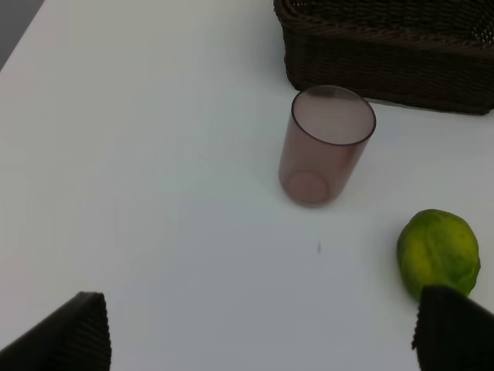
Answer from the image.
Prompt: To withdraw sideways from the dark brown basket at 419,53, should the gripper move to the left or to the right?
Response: Left

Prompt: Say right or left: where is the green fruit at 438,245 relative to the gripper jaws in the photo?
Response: Right

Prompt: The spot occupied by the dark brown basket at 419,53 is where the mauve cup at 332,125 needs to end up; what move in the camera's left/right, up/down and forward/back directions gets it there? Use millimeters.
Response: 93 millimetres to the right, 76 millimetres up and 53 millimetres forward

